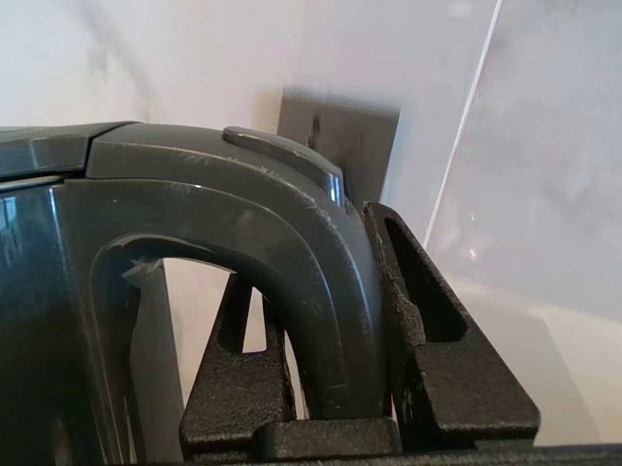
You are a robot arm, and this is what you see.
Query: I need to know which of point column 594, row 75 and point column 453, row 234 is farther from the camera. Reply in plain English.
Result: Point column 453, row 234, it's more distant.
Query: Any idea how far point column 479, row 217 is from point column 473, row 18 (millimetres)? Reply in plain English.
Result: About 135 mm.
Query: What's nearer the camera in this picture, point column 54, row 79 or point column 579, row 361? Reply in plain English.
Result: That's point column 579, row 361.
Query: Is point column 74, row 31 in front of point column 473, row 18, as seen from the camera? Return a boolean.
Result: False
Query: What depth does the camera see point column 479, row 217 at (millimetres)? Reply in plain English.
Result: 309 mm from the camera.
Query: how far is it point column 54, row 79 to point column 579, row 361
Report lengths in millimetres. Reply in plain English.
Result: ~510 mm
